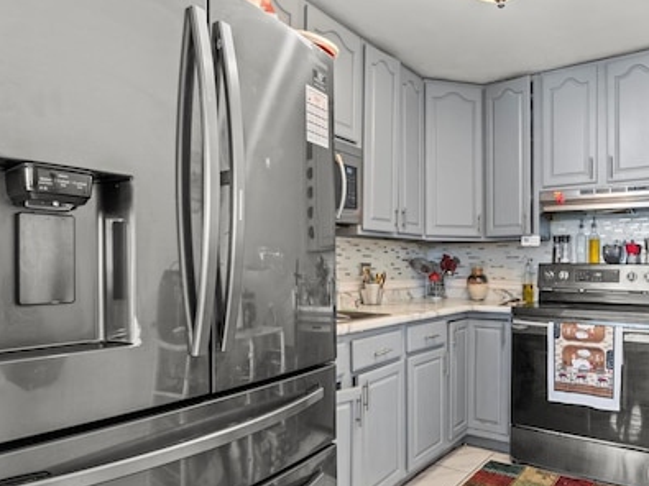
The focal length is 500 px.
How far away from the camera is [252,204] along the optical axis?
111cm

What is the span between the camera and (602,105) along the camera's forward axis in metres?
2.90

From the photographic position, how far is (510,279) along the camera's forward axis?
352 cm

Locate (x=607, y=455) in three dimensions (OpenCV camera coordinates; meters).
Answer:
(1.48, 1.12, 2.39)

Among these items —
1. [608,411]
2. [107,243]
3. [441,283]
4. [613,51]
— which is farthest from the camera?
[441,283]

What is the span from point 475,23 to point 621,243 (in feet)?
5.41

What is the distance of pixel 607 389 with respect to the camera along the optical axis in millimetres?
2385

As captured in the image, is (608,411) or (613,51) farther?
(613,51)

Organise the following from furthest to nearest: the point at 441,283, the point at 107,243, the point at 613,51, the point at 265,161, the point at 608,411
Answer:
the point at 441,283 > the point at 613,51 > the point at 608,411 > the point at 265,161 > the point at 107,243

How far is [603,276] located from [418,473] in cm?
160

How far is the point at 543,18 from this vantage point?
251 cm

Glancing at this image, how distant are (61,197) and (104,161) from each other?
3.6 inches

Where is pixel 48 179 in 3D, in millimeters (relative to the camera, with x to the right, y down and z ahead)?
(-399, -91, 822)

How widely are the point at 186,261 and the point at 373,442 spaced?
1629mm

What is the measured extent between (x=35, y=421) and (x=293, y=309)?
0.55m

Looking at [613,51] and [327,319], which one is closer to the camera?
[327,319]

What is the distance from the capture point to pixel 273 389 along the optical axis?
3.79 ft

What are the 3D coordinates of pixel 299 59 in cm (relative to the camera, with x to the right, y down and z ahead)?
(-5, -44, 126)

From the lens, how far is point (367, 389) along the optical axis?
7.29ft

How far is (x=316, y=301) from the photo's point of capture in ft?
4.25

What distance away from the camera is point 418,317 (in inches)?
102

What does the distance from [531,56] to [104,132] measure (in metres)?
2.80

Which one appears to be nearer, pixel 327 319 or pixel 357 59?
pixel 327 319
